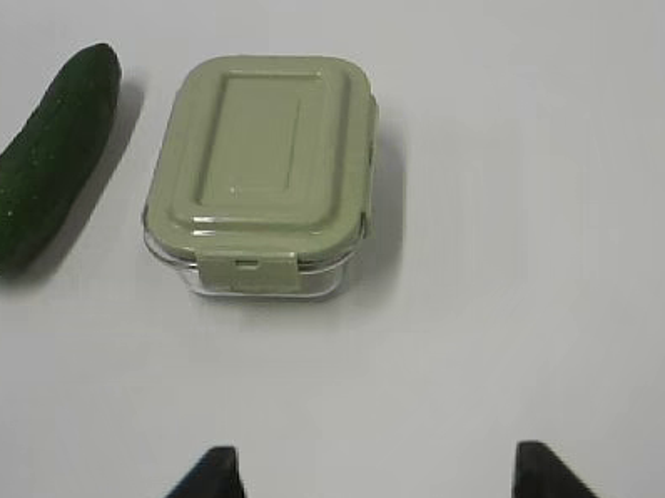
<question>Ignore everything else; how wide is the lunch box at <264, 167>? Give it in m.</question>
<answer>0.106</answer>
